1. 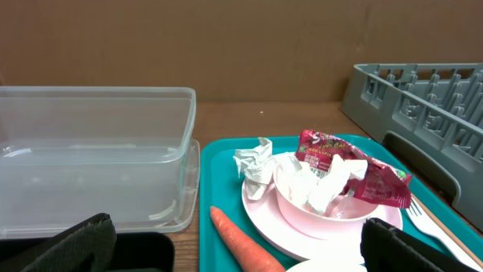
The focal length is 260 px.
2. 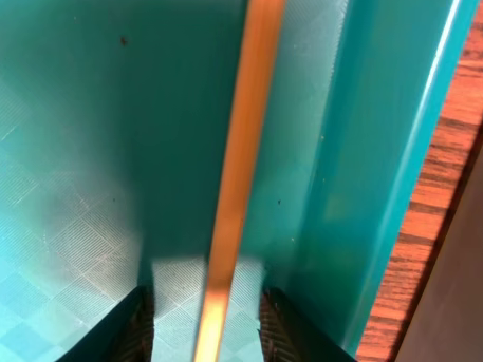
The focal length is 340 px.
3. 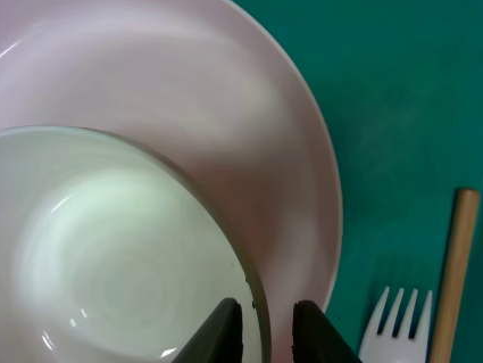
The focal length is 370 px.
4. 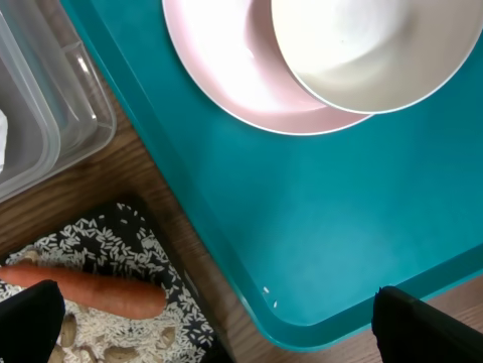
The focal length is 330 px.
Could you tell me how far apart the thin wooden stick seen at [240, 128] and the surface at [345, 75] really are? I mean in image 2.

Straight line: 2.5 cm.

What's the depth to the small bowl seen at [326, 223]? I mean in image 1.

24.8 cm or so.

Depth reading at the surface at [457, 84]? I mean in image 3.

I'd estimate 13.3 cm.

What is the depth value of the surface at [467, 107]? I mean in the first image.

About 59.9 cm from the camera.

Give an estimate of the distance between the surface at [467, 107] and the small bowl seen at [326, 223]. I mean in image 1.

58.3 cm

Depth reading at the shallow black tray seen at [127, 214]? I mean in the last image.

About 25.1 cm from the camera.

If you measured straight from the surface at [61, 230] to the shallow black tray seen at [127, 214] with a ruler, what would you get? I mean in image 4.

The distance is about 5.4 cm.

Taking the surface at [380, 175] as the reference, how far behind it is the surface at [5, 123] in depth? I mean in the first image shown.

Roughly 12.7 cm.

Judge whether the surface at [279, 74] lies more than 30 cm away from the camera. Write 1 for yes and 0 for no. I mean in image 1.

1

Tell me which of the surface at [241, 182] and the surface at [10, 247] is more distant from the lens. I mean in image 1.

The farther one is the surface at [241, 182].

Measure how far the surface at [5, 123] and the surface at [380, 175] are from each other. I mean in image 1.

About 52.9 cm apart.

